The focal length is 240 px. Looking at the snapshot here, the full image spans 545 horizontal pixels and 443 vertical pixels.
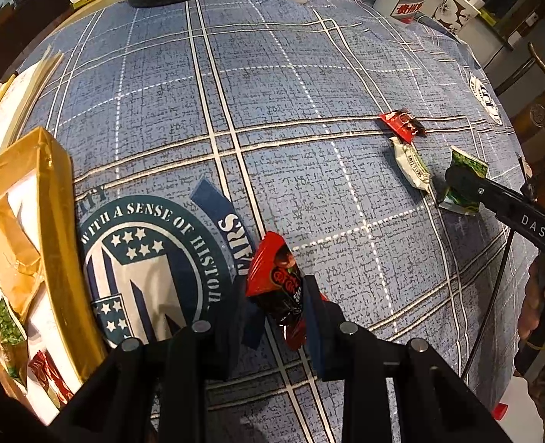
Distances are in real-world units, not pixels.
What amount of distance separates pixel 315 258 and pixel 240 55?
18.9cm

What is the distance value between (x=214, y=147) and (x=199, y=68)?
88 millimetres

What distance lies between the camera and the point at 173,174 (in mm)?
142

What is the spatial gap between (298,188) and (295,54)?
0.480 feet

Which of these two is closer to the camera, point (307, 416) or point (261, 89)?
point (307, 416)

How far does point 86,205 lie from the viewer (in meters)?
0.126

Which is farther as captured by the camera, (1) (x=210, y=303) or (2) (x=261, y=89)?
(2) (x=261, y=89)

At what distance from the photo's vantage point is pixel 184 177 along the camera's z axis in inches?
5.63

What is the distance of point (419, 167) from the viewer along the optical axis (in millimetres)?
158

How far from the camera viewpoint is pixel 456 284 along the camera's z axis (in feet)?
0.527

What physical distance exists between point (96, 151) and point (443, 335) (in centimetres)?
31.6

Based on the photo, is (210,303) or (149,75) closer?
(210,303)

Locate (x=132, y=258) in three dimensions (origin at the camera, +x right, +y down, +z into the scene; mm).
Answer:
(-86, 22, 126)

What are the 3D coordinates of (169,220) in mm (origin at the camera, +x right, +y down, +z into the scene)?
(-63, -1, 135)

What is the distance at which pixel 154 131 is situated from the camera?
147 mm

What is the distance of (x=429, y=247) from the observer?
163 mm

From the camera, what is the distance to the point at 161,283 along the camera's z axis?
126 mm

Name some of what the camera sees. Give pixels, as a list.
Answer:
- gold-edged box [50,216]
